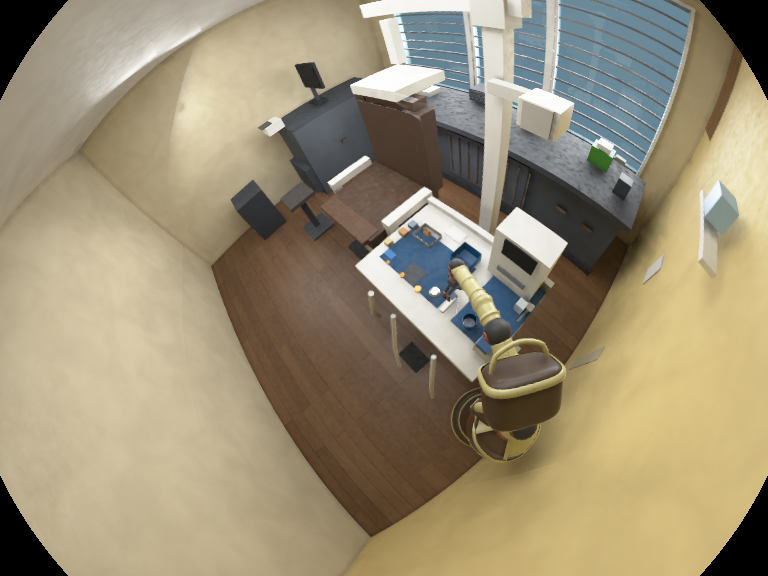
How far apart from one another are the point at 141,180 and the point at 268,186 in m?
2.042

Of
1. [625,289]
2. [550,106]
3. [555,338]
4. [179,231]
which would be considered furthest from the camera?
[179,231]

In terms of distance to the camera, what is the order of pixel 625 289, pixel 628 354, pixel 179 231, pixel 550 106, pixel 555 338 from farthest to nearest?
pixel 179 231 > pixel 555 338 > pixel 625 289 > pixel 628 354 > pixel 550 106

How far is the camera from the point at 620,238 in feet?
7.458

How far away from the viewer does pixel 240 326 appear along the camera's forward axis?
303.0cm

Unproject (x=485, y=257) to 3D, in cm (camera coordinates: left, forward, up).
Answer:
(-72.3, 173.1, 21.7)

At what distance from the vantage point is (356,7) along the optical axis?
218.0 cm

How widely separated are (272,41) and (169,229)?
9.923 ft

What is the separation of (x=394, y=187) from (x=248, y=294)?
241.0cm

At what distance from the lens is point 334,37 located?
2.451 meters

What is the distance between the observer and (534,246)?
3.829 feet

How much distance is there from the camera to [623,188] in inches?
51.96

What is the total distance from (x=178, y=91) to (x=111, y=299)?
8.394ft

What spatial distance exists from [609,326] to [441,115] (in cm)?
258.8

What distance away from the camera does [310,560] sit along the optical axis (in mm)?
992

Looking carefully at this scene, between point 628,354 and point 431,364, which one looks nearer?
point 628,354

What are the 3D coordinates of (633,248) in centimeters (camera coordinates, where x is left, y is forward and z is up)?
(-286.4, 194.4, 45.3)

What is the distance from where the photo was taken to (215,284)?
3450 mm

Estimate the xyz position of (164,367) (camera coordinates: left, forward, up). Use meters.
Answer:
(1.695, 1.413, -0.614)

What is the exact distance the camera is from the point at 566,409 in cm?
120.5

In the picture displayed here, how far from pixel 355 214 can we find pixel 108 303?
7.485ft

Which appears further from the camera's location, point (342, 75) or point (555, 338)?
point (342, 75)

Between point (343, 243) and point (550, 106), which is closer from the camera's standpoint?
point (550, 106)
